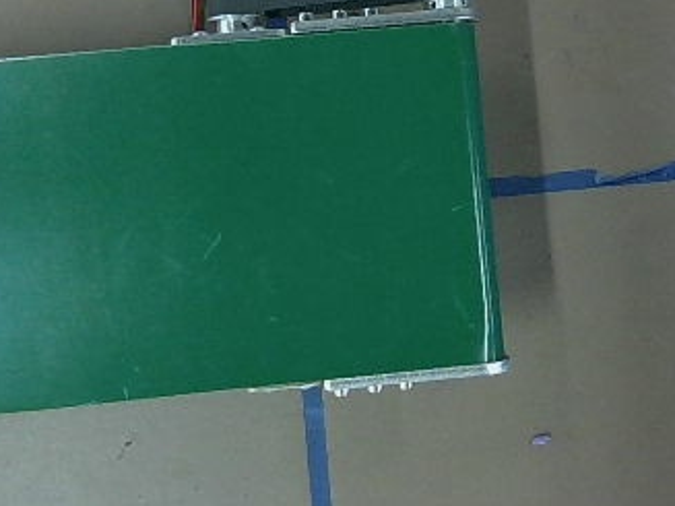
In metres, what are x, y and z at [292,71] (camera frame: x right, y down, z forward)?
(-0.019, -0.078, 0.407)

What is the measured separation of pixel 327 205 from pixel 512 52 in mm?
135

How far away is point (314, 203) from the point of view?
412 millimetres

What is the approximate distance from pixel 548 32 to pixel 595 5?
0.028 m

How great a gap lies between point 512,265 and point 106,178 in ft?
0.659

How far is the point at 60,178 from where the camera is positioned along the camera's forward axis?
0.414 m

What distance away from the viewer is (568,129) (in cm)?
47.2

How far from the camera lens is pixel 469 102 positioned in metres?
0.407

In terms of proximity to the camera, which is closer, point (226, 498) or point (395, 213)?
point (395, 213)

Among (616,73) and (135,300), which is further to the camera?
(616,73)

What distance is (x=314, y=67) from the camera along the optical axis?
407 millimetres

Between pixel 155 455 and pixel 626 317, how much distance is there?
246 millimetres

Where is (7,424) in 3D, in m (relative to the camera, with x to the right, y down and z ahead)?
(-0.161, 0.083, 0.494)

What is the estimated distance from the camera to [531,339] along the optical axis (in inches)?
19.00

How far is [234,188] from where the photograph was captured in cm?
41.2

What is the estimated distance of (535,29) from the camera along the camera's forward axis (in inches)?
18.41

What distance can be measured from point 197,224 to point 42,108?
8.1cm

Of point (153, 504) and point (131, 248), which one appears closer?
point (131, 248)

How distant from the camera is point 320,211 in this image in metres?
0.412

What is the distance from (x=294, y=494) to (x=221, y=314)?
0.125m

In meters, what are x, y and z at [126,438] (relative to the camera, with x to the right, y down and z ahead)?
(-0.103, 0.091, 0.493)
